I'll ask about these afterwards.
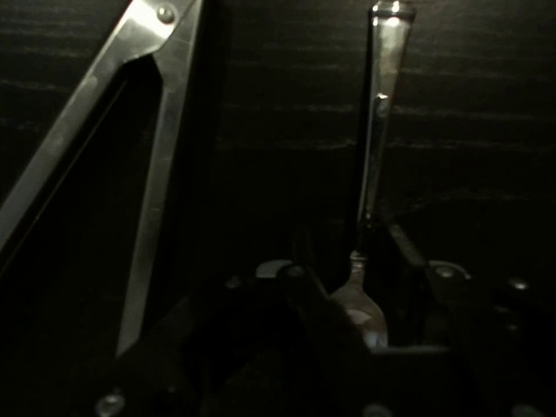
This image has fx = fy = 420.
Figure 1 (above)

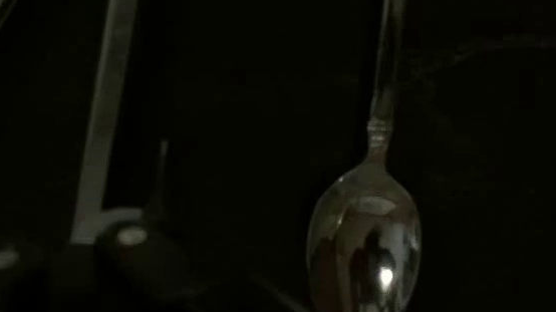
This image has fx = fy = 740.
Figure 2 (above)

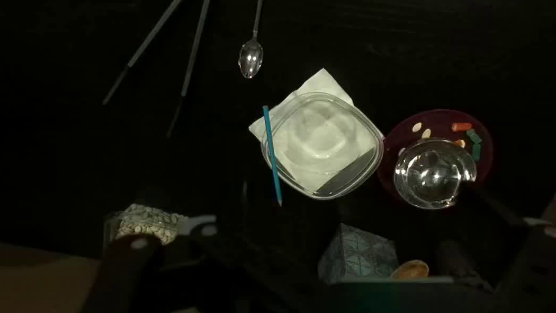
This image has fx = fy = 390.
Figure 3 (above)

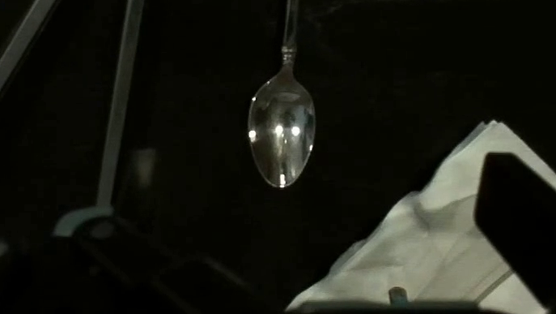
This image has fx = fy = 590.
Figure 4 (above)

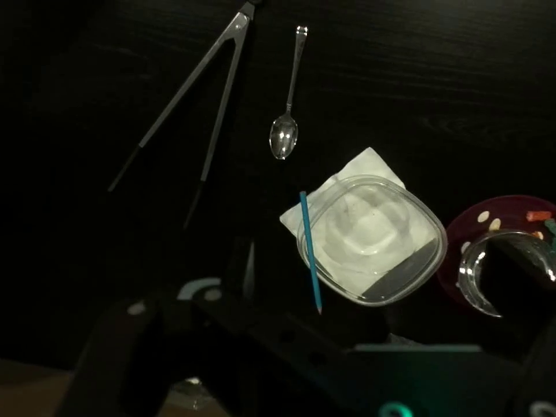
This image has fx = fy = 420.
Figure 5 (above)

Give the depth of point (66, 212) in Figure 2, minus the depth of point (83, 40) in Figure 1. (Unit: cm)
8.6cm
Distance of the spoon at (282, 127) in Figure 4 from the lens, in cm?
around 30.6cm
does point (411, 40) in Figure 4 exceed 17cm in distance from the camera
yes
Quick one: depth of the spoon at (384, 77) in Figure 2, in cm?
around 21.6cm
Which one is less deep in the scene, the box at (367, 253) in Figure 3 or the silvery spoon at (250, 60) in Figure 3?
the silvery spoon
